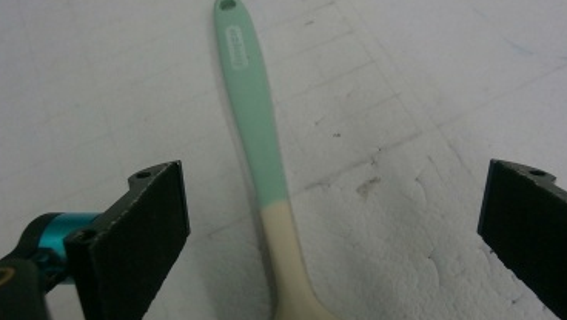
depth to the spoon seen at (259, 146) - 14 centimetres
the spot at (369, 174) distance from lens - 13 centimetres
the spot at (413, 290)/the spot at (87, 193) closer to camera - the spot at (413, 290)
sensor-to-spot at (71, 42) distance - 16 centimetres
